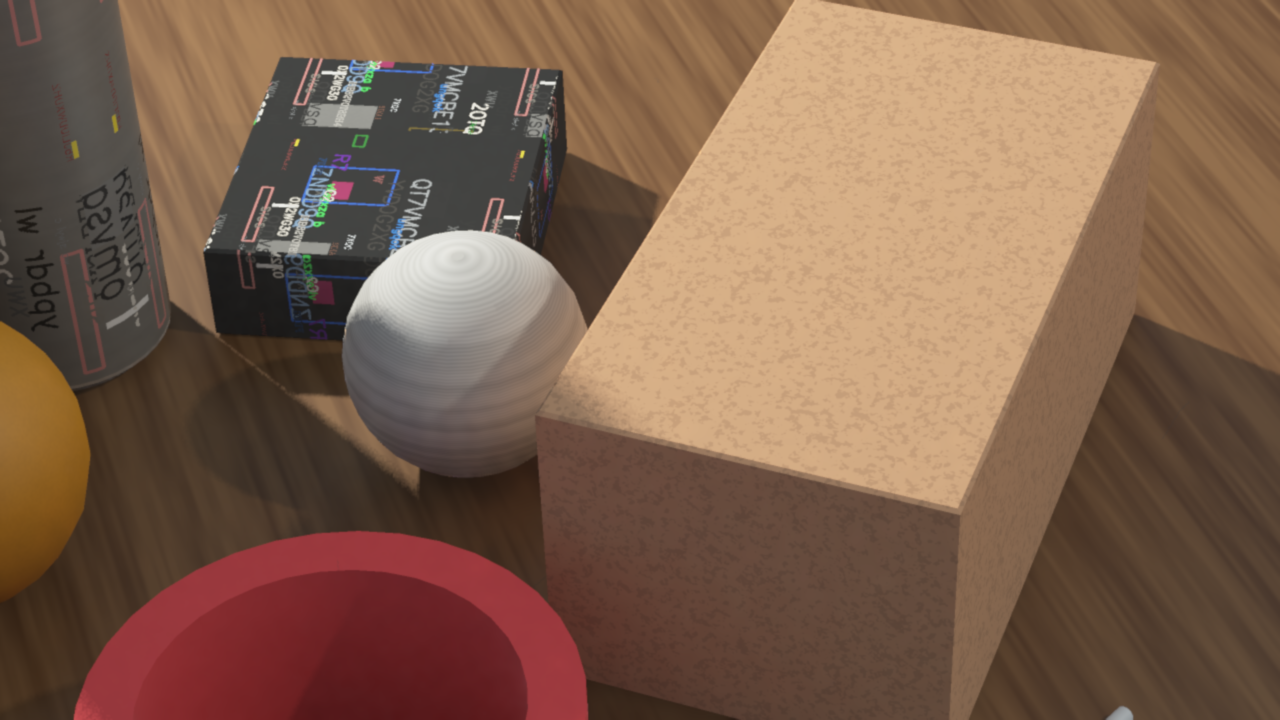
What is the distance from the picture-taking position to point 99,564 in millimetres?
657

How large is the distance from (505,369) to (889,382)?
0.099 meters

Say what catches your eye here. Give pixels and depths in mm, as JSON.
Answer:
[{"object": "ball", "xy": [459, 351], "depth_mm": 638}]

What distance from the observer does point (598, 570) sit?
601mm

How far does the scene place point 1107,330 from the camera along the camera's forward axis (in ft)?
2.226

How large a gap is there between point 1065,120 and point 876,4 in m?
0.183

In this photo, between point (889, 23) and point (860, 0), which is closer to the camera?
point (889, 23)

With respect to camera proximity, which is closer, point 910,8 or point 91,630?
point 91,630

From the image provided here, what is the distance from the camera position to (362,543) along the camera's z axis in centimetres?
59.0

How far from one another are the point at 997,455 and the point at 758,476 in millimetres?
49

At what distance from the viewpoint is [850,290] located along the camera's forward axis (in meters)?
0.605

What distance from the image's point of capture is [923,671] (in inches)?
22.97

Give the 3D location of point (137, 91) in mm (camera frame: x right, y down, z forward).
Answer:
(-139, -74, 803)

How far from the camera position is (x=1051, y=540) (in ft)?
2.144

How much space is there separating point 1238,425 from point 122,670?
27.2cm

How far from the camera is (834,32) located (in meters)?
0.680

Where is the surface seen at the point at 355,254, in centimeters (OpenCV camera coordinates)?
(-6.9, -2.5, 69.9)

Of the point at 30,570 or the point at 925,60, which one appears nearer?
the point at 30,570
